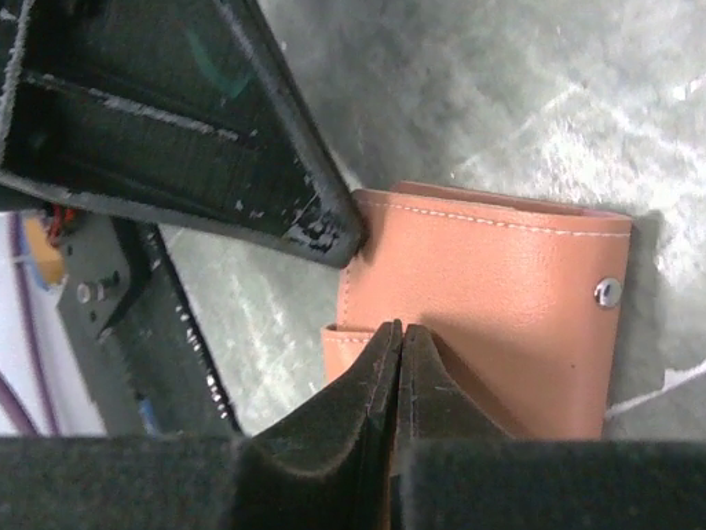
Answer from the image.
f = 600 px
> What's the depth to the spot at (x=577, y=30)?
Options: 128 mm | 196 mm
128 mm
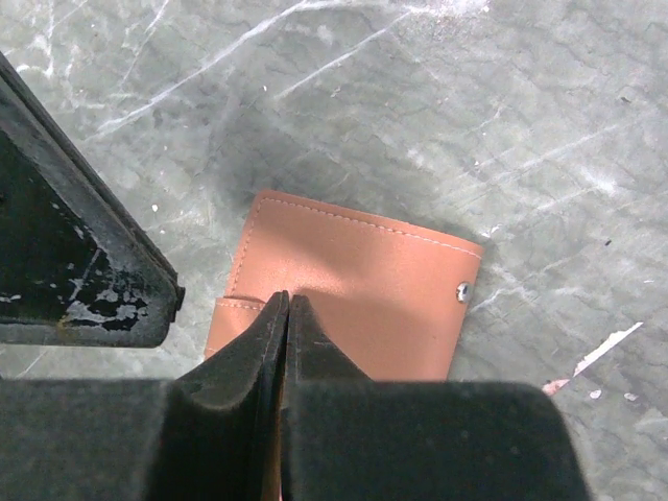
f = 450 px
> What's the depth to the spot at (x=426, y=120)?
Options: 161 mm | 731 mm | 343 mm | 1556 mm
161 mm
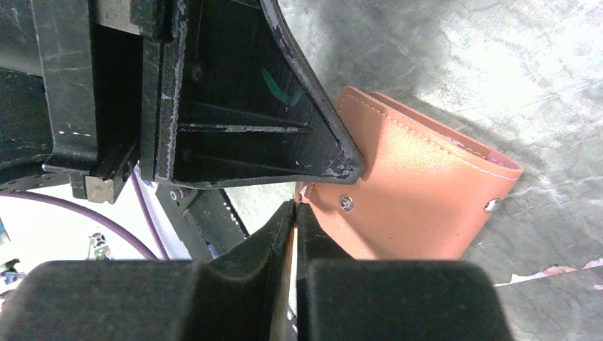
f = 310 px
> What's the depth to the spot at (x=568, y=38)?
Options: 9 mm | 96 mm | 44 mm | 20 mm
96 mm
